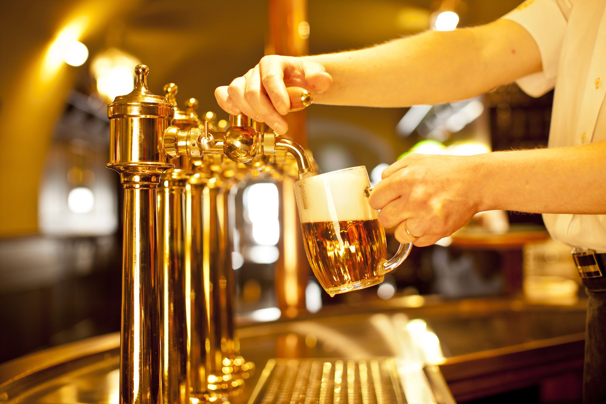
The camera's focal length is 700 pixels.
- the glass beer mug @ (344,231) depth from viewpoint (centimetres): 79.1
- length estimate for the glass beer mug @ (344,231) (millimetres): 137
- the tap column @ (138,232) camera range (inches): 29.8
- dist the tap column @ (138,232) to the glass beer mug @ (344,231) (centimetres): 22.6
